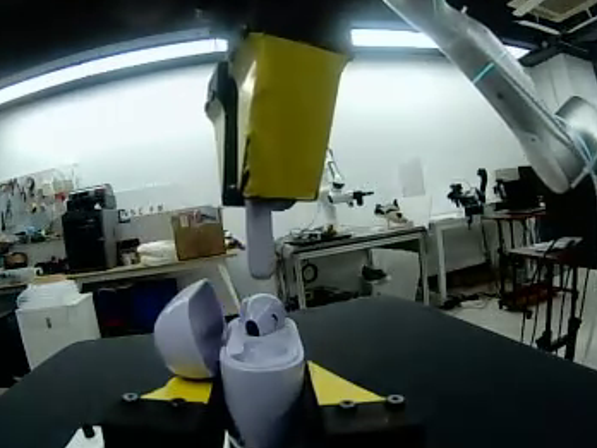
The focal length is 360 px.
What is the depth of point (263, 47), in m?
0.074
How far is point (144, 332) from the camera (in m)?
2.676
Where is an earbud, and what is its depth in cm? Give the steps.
Location: (261, 311)
Edge pixels: (241, 314), (285, 314)
Size in pixels = 285 - 241 = 44 px
Real size ≈ 1.4 cm
Distance = focal length · real size / size in pixels = 360 · 1.4 / 44 = 11.5 cm
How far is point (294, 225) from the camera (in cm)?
307.1
